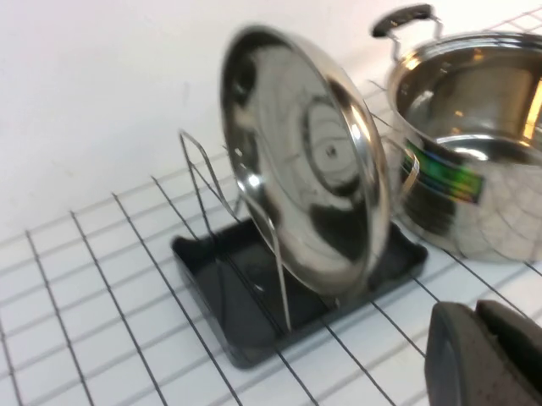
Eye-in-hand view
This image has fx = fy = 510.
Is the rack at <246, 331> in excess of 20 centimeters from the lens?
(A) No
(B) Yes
B
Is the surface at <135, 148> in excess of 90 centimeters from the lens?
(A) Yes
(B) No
B
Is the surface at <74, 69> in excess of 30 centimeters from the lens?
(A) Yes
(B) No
A
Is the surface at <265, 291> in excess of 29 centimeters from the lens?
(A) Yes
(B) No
A
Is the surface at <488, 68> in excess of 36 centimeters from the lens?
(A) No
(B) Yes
B
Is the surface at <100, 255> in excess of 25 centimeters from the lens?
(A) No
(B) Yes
B
